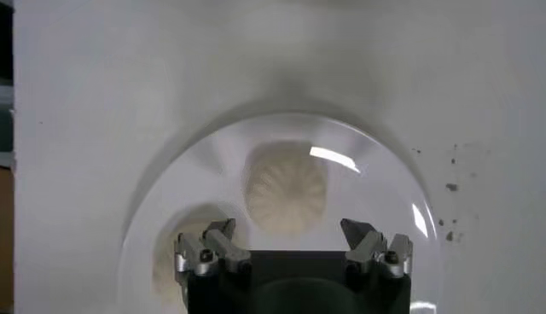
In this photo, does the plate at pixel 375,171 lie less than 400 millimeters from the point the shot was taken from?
yes
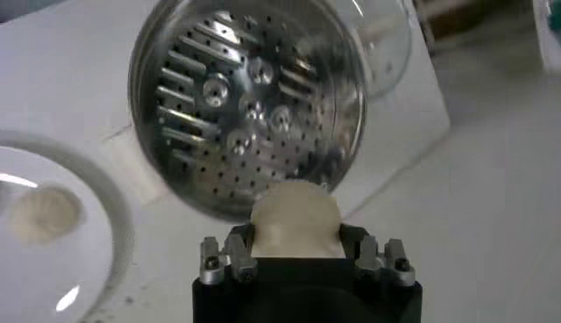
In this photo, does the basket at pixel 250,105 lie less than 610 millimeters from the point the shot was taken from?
yes
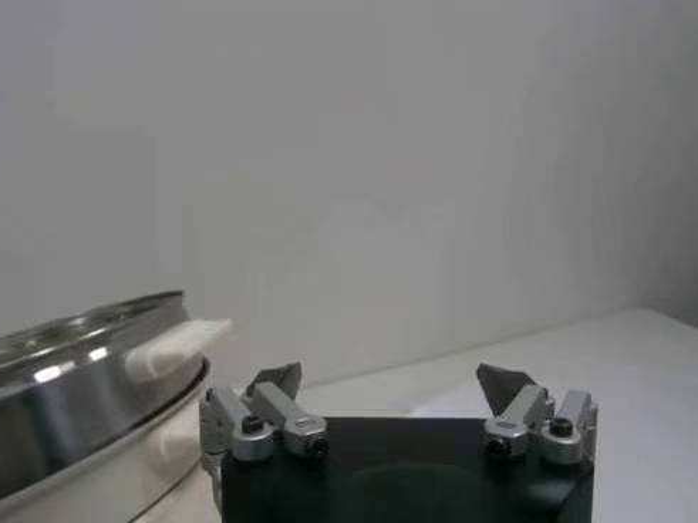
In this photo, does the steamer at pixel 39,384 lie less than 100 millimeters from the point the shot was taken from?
no
